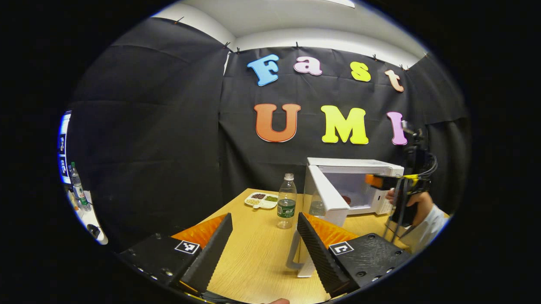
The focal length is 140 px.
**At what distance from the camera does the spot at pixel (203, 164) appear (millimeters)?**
804 millimeters.

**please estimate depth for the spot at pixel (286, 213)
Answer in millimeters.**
414 millimeters.

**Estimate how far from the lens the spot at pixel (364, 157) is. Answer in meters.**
0.797 meters.

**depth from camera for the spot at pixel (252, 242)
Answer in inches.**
13.0 inches.

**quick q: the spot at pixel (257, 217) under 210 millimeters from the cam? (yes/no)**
No.

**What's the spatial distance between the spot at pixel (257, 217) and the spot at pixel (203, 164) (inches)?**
21.0 inches.

